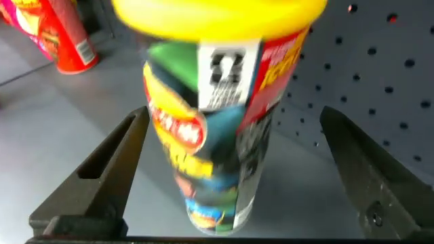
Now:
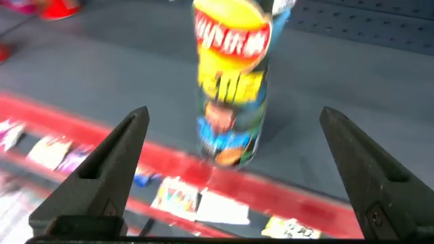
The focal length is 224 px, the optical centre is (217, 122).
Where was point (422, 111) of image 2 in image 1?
out of view
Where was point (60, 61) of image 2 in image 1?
[29, 134]
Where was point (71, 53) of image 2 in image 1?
[48, 124]
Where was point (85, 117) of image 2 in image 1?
out of view
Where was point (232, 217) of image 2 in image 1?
out of view
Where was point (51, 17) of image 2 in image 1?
[62, 70]
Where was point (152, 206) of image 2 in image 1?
out of view
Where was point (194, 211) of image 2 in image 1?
out of view
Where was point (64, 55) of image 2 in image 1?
[39, 127]
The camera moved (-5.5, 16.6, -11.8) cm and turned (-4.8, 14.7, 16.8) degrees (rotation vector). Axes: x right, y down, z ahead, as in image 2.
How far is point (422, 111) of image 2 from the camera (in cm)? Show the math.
Match in image 1: out of view, so can't triangulate
Depth ≈ 29.8 cm
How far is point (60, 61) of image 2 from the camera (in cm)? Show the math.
Match in image 1: (29, 134)
Lens distortion: small
With the camera's turn undone = (29, 134) rotated by (4.8, -14.7, -16.8) degrees = (-80, 196)
Disparity in x = -80 − 60 = -140 px
Pixels from centre = -80 − 217 = -297 px
Depth = (focal length × move right − pixels from centre × move ahead) ÷ disparity = (224 × (-5.5) − (-297) × (-11.8)) ÷ (-140) = (-1232 − 3504.6) ÷ (-140) = -4736.6 ÷ (-140) = 33.8 cm
